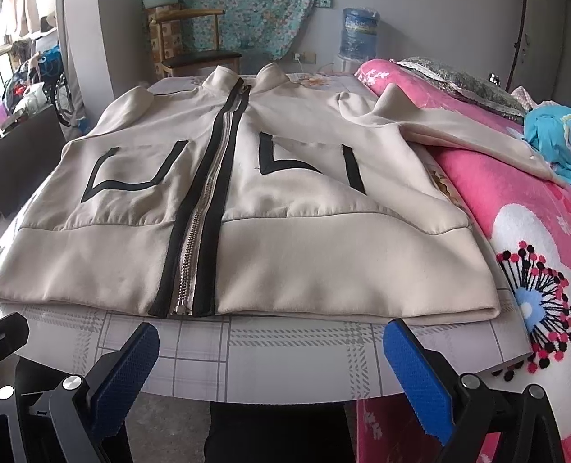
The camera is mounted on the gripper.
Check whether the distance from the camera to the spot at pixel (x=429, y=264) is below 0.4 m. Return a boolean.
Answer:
true
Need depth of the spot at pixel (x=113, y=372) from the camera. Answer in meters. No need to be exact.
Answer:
0.07
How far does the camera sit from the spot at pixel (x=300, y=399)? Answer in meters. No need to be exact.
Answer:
0.15
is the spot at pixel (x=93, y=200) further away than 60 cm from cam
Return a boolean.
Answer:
false
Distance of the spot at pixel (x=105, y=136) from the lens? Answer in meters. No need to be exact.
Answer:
0.36
